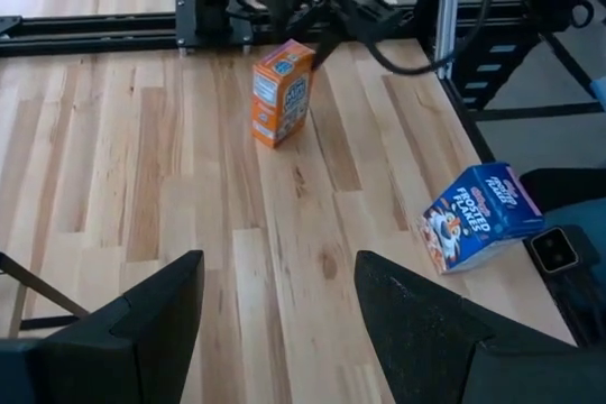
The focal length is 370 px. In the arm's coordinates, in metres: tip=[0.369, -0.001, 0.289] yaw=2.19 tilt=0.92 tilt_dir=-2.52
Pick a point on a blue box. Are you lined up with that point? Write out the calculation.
Blue box: at (485, 213)
Spot straight below the gripper: (263, 387)
Gap right in the image ≈ 0.212 m
Gap up in the image ≈ 0.136 m
Image right, in the arm's axes = (cos(yaw), sin(yaw)) = (cos(2.19), sin(2.19)) = (-0.580, 0.814)
Image up, in the arm's axes = (-sin(yaw), cos(yaw)) = (-0.814, -0.580)
Move = gap right × image right + gap up × image up = 0.212 × (-0.580, 0.814) + 0.136 × (-0.814, -0.580) = (-0.234, 0.094) m
New position = tip + move = (0.369, -0.001) + (-0.234, 0.094) = (0.135, 0.093) m
Length of the move = √((-0.234)² + 0.094²) = 0.252 m
Lined up (within 0.02 m)? 0.252 ≥ 0.02, so no
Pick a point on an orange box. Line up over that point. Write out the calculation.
Orange box: at (283, 71)
Spot straight below the gripper: (263, 387)
Gap right in the image ≈ 0.025 m
Gap up in the image ≈ 0.309 m
Image right, in the arm's axes = (cos(yaw), sin(yaw)) = (cos(2.19), sin(2.19)) = (-0.580, 0.814)
Image up, in the arm's axes = (-sin(yaw), cos(yaw)) = (-0.814, -0.580)
Move = gap right × image right + gap up × image up = 0.025 × (-0.580, 0.814) + 0.309 × (-0.814, -0.580) = (-0.266, -0.159) m
New position = tip + move = (0.369, -0.001) + (-0.266, -0.159) = (0.103, -0.160) m
Length of the move = √((-0.266)² + (-0.159)²) = 0.310 m
Already lined up (within 0.02 m)? 0.310 ≥ 0.02, so no
